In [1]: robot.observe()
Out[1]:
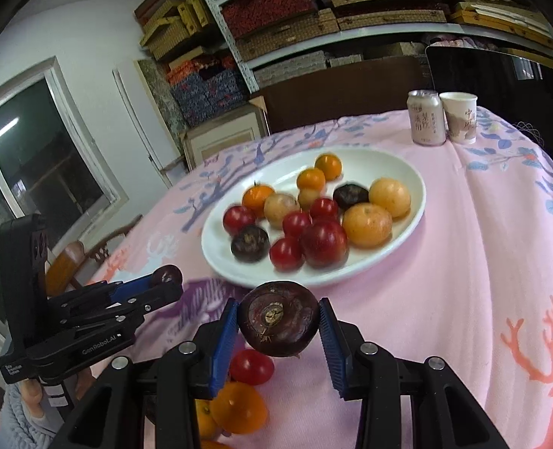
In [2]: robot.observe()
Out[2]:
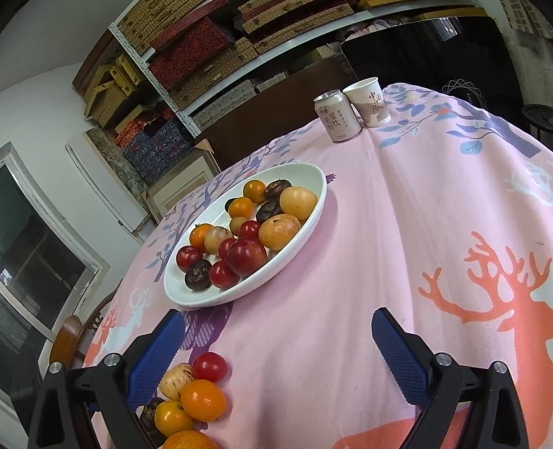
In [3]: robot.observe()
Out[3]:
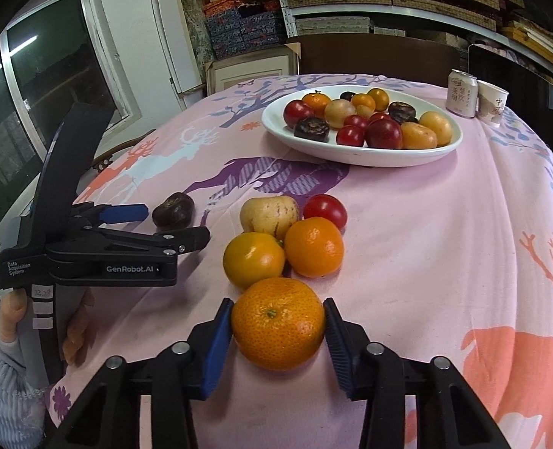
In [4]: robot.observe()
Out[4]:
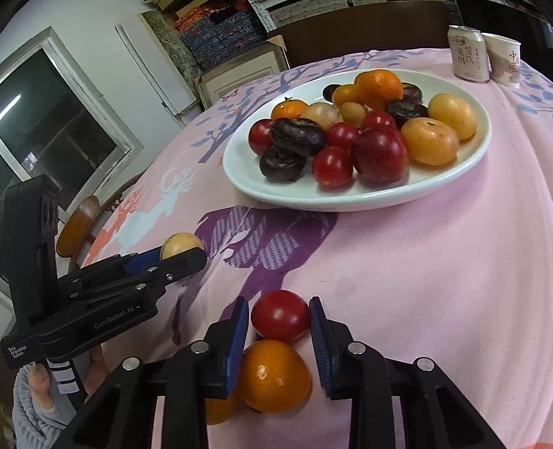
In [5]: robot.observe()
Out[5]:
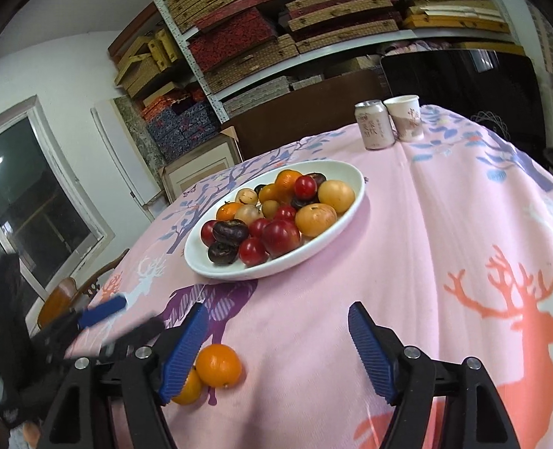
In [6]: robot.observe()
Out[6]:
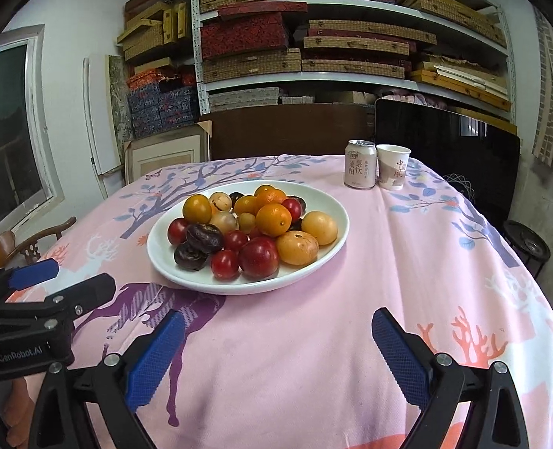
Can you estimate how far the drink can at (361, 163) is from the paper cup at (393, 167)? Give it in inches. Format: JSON {"estimate_in": 2.6}
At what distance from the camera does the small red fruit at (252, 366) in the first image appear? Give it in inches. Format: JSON {"estimate_in": 5.3}
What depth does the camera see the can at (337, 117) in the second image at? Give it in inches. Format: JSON {"estimate_in": 14.7}
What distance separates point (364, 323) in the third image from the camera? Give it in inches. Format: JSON {"estimate_in": 4.6}
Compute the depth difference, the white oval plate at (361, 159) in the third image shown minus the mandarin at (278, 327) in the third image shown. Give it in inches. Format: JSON {"estimate_in": 3.8}
